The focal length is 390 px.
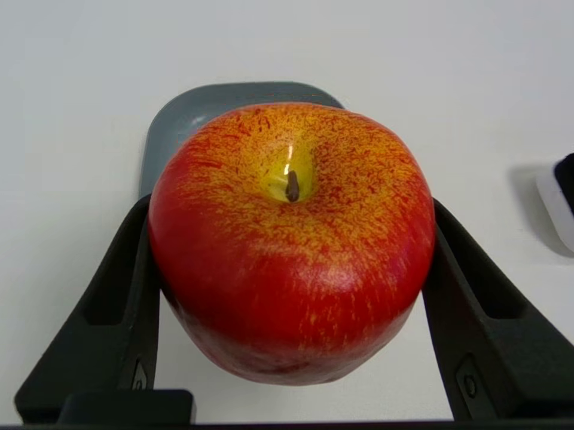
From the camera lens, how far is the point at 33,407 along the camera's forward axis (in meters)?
0.057

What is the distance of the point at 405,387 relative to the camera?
205 mm

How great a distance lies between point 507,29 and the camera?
338mm

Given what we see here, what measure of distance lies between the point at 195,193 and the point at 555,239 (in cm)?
24.7

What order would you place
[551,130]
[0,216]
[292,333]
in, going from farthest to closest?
[551,130] → [0,216] → [292,333]

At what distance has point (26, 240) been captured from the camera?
0.236 m

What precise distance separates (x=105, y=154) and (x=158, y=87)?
7.1 centimetres

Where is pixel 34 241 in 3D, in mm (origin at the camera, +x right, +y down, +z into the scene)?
(-163, 17, 236)

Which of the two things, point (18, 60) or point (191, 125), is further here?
point (18, 60)

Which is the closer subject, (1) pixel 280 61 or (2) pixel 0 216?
(2) pixel 0 216

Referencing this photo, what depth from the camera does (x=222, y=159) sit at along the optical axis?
93 millimetres

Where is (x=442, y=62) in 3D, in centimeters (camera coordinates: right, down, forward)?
(12.4, -12.2, 31.8)

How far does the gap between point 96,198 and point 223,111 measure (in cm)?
10.8

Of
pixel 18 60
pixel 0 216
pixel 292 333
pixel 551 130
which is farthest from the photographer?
pixel 18 60

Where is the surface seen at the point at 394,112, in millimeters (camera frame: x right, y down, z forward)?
(79, -76, 292)

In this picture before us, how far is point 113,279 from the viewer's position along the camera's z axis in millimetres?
86

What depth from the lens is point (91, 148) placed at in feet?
0.888

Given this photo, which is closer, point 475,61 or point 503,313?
point 503,313

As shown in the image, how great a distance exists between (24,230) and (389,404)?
0.245m

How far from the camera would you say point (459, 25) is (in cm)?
34.0

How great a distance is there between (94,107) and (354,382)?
267mm

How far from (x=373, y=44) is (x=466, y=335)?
0.976ft

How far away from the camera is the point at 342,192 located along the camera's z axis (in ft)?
0.288
